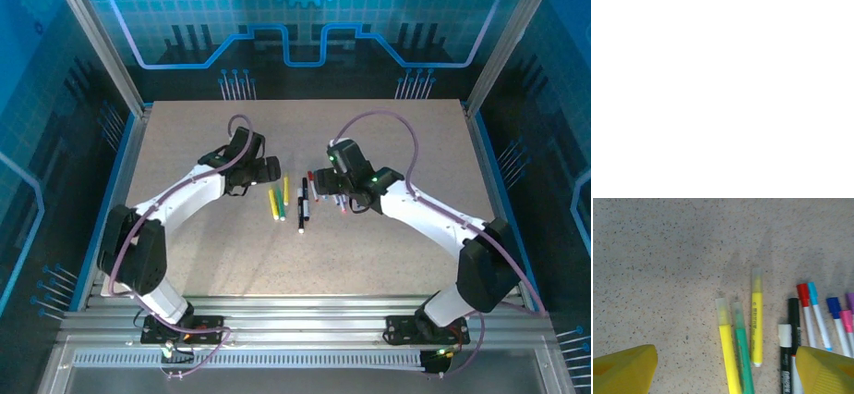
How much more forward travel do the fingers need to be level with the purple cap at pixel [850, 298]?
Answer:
The purple cap at pixel [850, 298] is 0.160 m ahead.
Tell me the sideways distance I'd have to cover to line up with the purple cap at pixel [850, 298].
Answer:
It comes to 0.201 m right.
